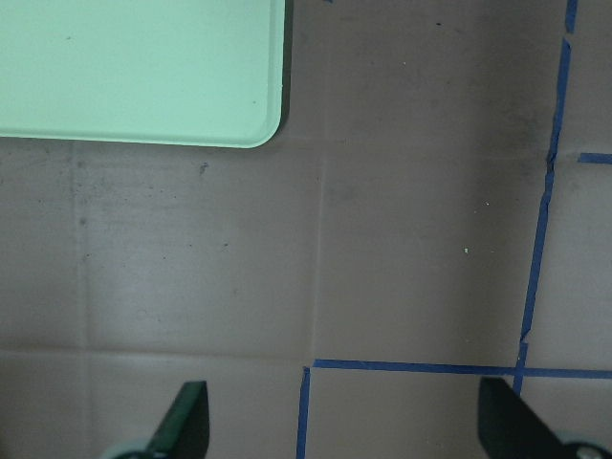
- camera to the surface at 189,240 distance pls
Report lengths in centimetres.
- 46.2 cm
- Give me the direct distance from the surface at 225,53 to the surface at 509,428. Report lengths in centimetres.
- 40.3 cm
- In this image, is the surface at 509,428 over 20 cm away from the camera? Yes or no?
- no
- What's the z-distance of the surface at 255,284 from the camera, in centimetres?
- 47.2 cm
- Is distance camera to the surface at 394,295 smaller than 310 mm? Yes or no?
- no
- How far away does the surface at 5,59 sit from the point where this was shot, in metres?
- 0.426 m
